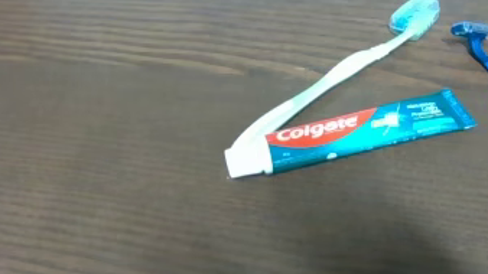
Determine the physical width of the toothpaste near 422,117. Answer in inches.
Roughly 0.9 inches
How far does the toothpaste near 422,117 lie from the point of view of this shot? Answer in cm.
Roughly 27.5 centimeters
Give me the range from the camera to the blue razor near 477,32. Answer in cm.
Roughly 32.4 centimeters
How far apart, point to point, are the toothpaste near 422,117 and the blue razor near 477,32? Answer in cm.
Roughly 9.4 centimeters
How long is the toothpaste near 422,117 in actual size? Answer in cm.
Roughly 14.3 centimeters
